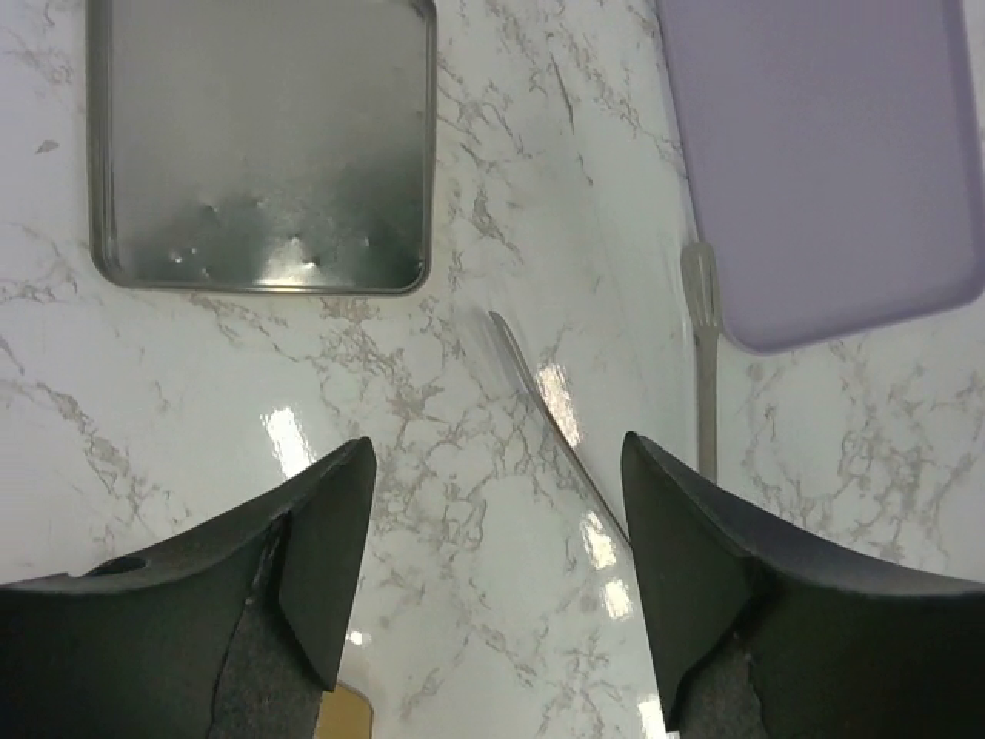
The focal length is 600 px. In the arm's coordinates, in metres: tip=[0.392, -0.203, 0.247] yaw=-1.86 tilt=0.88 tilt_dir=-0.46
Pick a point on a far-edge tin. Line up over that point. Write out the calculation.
Far-edge tin: pixel (263, 139)
Where the gripper would land: (428, 397)
Error right in the image ≈ -0.094 m
Error up in the image ≈ 0.152 m
Image right, in the arm's axes = (cos(yaw), sin(yaw)) = (cos(-1.86), sin(-1.86)) = (-0.285, -0.958)
Image up, in the arm's axes = (-sin(yaw), cos(yaw)) = (0.958, -0.285)
Move = error right × image right + error up × image up = -0.094 × (-0.285, -0.958) + 0.152 × (0.958, -0.285) = (0.172, 0.047) m
Goal = tip + move = (0.392, -0.203) + (0.172, 0.047) = (0.564, -0.156) m
Distance to move = √(0.172² + 0.047²) = 0.178 m
Lined up before the move (within 0.02 m)? 0.178 ≥ 0.02, so no
